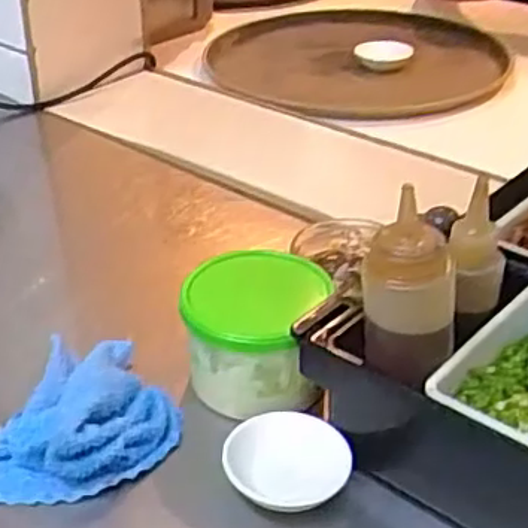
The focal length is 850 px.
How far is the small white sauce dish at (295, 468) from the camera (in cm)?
50.9
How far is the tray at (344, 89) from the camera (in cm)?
110.1
